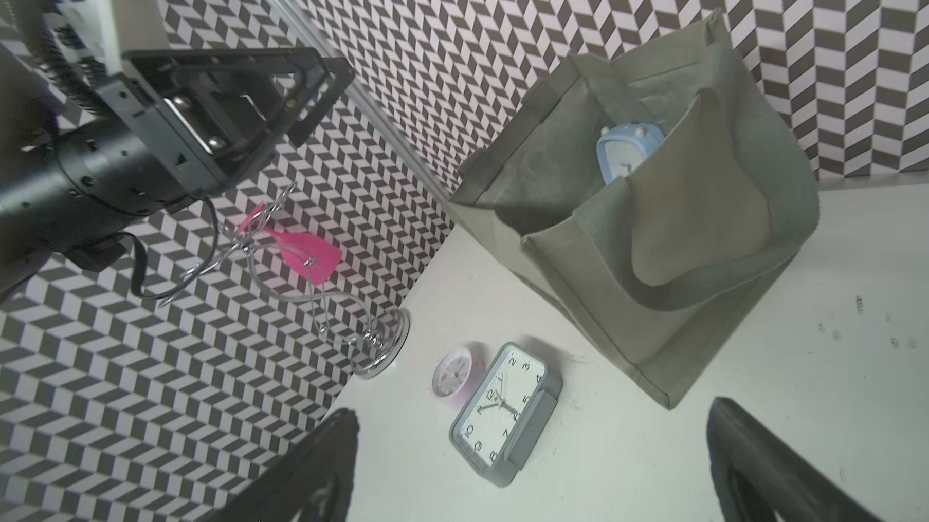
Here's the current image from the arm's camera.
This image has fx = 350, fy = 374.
Which way — right or left — should the gripper move to line up with the grey-green canvas bag at pixel (687, 204)?
Right
Against the blue alarm clock at pixel (627, 155) as a reference, what is the depth of the grey-green canvas bag at pixel (687, 204) relative to the camera? Answer farther or closer.
Closer
Horizontally in the frame, is the blue alarm clock at pixel (627, 155) to the right or left of the hand?
Right
